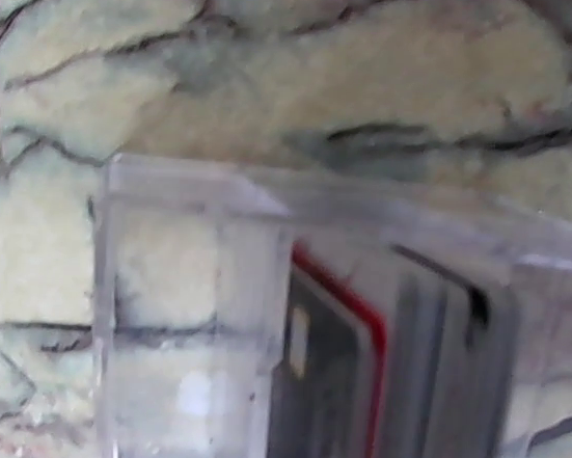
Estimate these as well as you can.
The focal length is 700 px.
The picture puts the spot at pixel <153, 397> at a depth of 17.1 cm.
The segment joining the spot at pixel <529, 165> and the spot at pixel <153, 397> has a length of 10.7 cm.
The distance between the lens and the spot at pixel <27, 223> is 16.9 cm.
The spot at pixel <23, 167> appears at a camera distance of 16.7 cm.
The spot at pixel <551, 302> lies at roughly 15.5 cm from the camera.
The camera is separated from the spot at pixel <45, 313> by 17.2 cm.
